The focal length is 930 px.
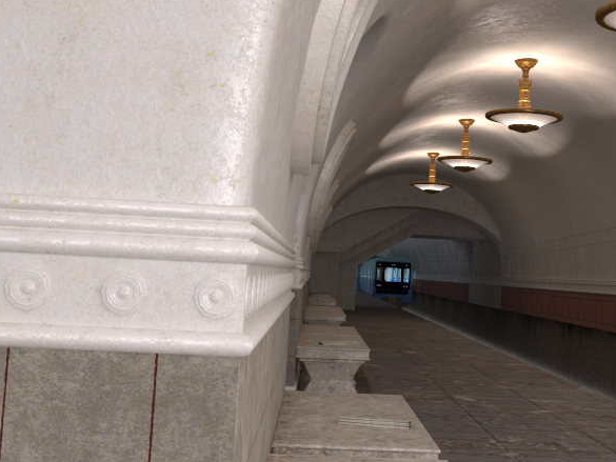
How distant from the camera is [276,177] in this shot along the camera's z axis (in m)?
2.48

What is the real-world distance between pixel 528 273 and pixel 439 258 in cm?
1663

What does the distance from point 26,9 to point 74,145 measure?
25cm

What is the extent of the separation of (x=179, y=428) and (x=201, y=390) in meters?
0.07

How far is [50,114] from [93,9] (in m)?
0.20

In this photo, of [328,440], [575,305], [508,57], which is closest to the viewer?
[328,440]

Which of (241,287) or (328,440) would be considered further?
(328,440)

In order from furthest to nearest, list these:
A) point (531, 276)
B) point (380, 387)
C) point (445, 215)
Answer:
point (445, 215), point (531, 276), point (380, 387)

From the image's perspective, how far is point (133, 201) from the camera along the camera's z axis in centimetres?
166

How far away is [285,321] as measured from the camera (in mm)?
4362

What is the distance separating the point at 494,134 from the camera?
17.7m

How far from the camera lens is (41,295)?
65.3 inches

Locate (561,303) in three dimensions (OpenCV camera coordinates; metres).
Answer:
(5.59, 1.61, 20.28)

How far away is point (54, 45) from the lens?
1.68m

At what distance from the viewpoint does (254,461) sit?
231 cm

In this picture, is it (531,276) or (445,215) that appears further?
(445,215)

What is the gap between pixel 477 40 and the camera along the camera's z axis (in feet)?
34.3

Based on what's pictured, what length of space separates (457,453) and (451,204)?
67.5 feet

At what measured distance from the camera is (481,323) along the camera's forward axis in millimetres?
30507

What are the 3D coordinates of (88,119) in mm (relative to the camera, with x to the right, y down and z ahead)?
(-384, -198, 1681)

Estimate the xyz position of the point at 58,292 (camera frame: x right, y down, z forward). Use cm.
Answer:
(-43, 10, 166)

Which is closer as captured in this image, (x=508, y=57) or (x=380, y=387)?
(x=380, y=387)

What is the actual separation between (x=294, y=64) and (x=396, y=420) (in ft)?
6.28
